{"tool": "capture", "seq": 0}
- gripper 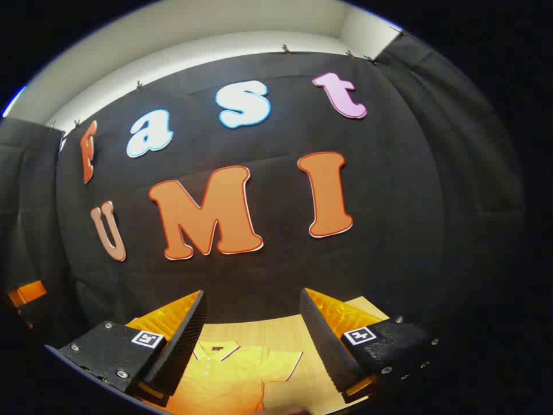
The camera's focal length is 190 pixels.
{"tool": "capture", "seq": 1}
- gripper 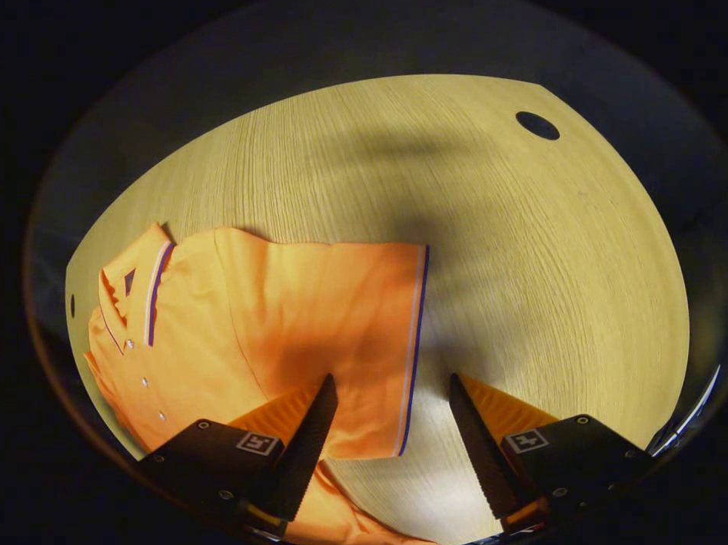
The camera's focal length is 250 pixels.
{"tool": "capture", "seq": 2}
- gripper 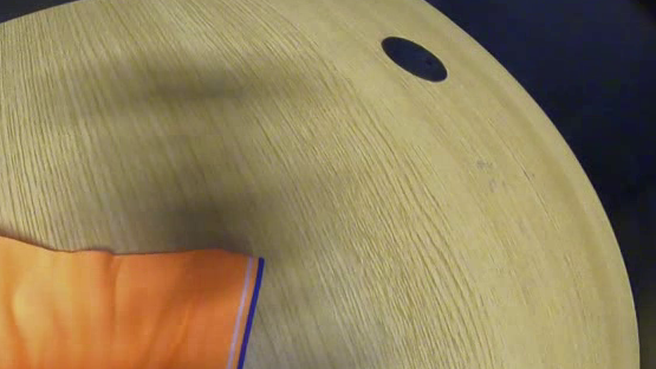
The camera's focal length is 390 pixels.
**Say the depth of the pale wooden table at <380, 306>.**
approximately 161 mm

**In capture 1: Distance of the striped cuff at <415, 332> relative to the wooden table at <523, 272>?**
approximately 83 mm

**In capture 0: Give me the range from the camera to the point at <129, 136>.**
approximately 545 mm

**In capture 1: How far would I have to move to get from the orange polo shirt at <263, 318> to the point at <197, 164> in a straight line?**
approximately 215 mm

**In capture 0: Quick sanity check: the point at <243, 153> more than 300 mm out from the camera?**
yes

